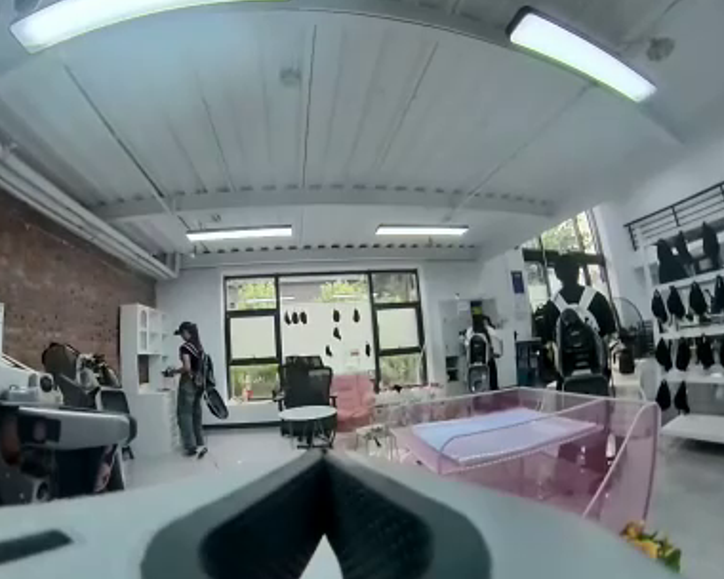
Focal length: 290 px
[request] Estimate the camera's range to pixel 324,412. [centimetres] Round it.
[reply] I'd estimate 240cm.
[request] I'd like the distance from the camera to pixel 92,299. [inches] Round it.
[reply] 95in from the camera.
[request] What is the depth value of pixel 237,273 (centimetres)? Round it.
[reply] Around 437cm.
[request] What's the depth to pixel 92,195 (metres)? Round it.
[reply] Pixel 92,195 sits about 2.19m away.
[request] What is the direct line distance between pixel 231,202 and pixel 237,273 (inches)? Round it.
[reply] 74in or so.
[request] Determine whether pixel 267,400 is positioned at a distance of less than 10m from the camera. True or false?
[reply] True
